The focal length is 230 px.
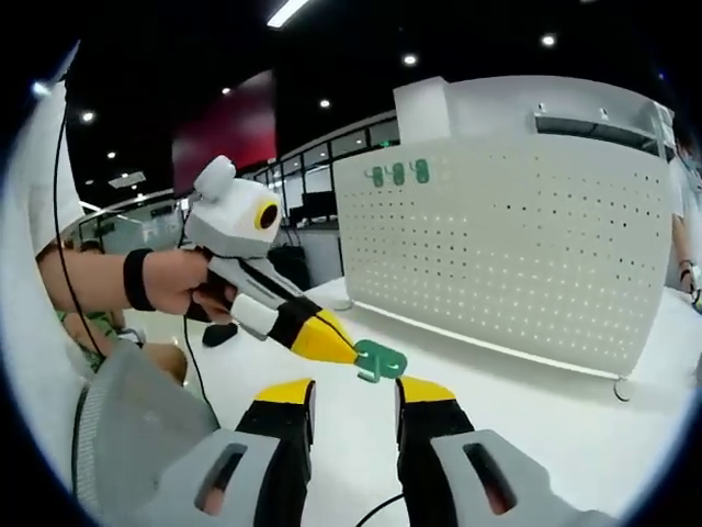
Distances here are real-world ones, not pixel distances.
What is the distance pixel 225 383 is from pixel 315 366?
174 mm

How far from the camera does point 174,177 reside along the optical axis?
0.718 metres

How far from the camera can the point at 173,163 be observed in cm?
69.8

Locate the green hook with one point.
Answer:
[381, 360]

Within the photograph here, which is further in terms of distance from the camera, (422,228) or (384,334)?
(384,334)

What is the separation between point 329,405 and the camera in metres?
0.297

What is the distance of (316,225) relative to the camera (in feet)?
9.190

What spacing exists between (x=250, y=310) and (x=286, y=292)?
5.1 cm

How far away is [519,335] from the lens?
0.322 m

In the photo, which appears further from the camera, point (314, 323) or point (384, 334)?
point (384, 334)

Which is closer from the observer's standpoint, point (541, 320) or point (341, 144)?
point (541, 320)

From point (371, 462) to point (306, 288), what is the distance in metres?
2.588

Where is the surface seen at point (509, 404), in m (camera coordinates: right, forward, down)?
(0.221, 0.236, 0.190)

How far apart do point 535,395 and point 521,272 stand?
7.78 inches

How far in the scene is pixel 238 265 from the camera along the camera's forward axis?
16.8 cm

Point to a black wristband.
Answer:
(136, 279)

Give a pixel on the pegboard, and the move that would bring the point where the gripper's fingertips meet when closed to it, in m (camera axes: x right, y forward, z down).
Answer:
[516, 242], offset (0.238, 0.168, -0.101)

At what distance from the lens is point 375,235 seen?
50.2 centimetres

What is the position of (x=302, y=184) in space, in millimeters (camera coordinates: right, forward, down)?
(-1276, 5240, -2097)

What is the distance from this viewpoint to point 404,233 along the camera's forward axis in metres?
0.447
